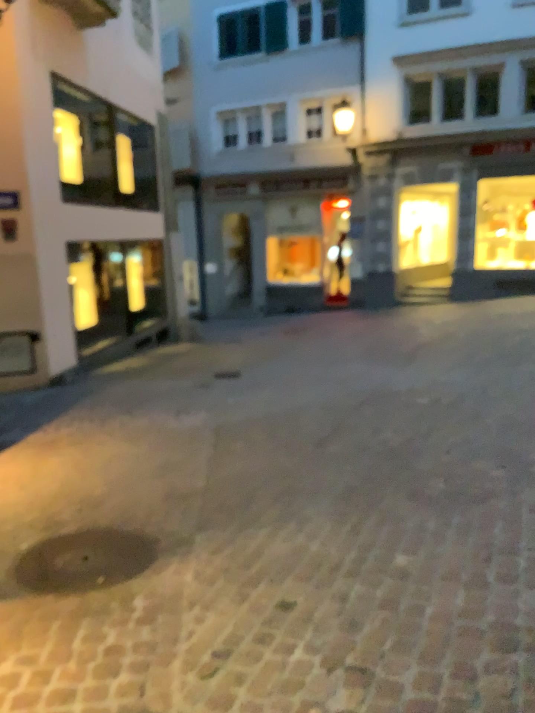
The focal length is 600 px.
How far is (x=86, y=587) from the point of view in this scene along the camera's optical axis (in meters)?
2.73

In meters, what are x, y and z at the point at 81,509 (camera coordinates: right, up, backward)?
(-1.12, -0.98, -3.65)

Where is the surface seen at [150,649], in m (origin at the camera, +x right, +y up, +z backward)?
(-0.43, -1.11, -2.24)

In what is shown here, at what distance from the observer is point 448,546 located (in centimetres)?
275

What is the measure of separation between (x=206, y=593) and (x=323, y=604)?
0.53 meters

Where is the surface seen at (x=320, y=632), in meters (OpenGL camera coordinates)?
(0.20, -1.04, -2.21)

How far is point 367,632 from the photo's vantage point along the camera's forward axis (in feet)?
7.13

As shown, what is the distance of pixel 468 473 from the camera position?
142 inches

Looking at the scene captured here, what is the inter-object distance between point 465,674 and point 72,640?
143 cm

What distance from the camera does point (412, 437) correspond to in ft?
14.6

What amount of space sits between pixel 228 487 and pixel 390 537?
130 centimetres

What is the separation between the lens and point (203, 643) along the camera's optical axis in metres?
2.24

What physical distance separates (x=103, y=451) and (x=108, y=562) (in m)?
1.94

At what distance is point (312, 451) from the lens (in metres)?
4.45

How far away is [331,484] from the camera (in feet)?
12.3

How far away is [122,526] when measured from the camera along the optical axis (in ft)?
11.1
